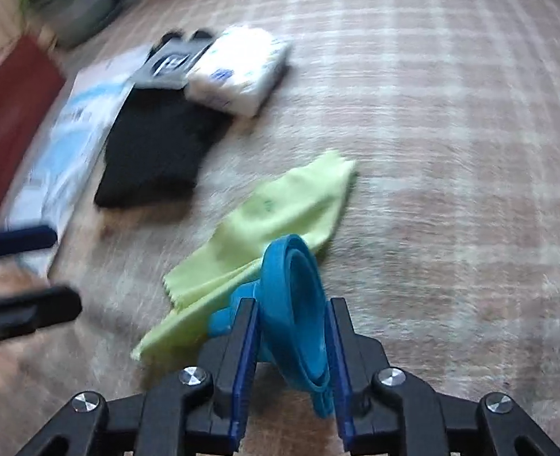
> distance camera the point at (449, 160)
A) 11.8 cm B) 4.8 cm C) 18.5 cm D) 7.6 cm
C
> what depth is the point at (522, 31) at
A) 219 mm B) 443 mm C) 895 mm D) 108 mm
A
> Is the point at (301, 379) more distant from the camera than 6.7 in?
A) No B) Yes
A
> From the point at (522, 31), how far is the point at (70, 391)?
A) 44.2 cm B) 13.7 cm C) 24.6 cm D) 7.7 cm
A
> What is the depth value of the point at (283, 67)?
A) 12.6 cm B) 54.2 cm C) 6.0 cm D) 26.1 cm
D
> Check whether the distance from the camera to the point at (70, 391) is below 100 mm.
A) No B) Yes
A
